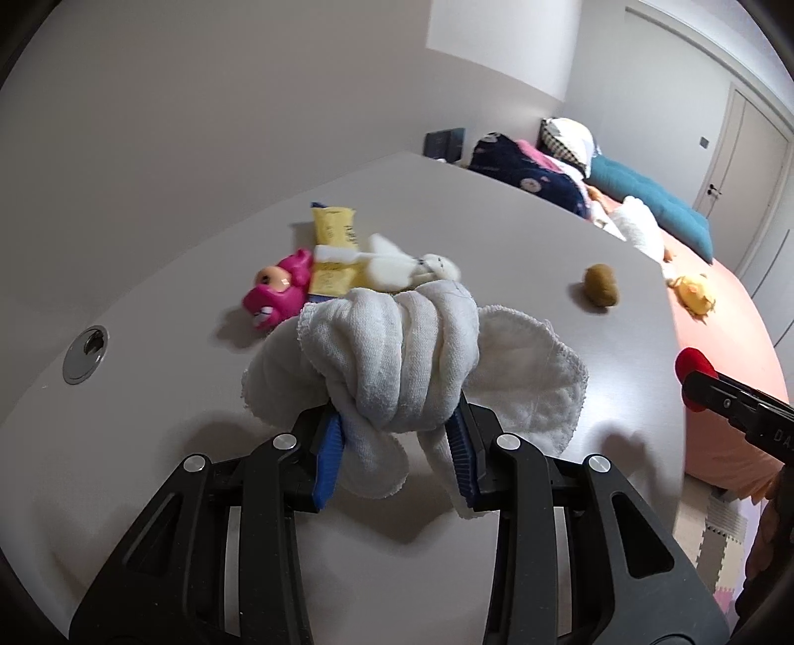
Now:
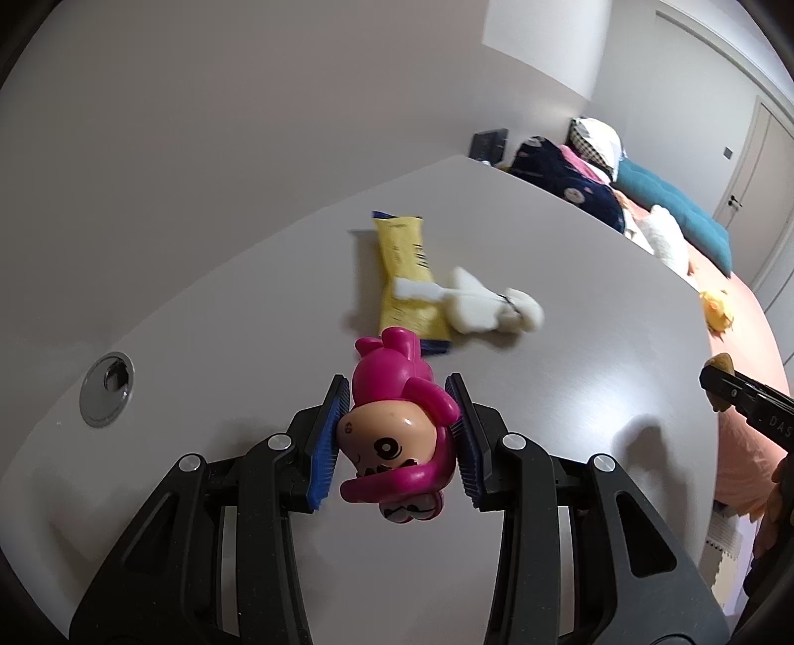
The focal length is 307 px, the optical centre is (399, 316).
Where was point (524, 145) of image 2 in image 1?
[480, 142]
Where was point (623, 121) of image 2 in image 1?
[596, 119]
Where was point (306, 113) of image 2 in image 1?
[256, 122]
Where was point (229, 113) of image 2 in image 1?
[190, 125]
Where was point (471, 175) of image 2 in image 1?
[420, 170]
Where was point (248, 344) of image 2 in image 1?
[201, 310]
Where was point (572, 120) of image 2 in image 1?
[542, 120]
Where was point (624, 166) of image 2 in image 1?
[597, 162]
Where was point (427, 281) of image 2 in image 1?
[348, 249]
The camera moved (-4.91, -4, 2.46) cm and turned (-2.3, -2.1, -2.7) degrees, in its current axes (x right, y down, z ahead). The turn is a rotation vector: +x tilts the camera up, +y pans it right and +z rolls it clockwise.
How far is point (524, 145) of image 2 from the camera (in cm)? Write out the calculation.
Match in image 1: (480, 142)
Lens distortion: too large to triangulate
Depth by eye ~ 58.3 cm
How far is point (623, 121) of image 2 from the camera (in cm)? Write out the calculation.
Match in image 1: (596, 119)
Lens distortion: too large to triangulate
Depth by eye ~ 174.5 cm
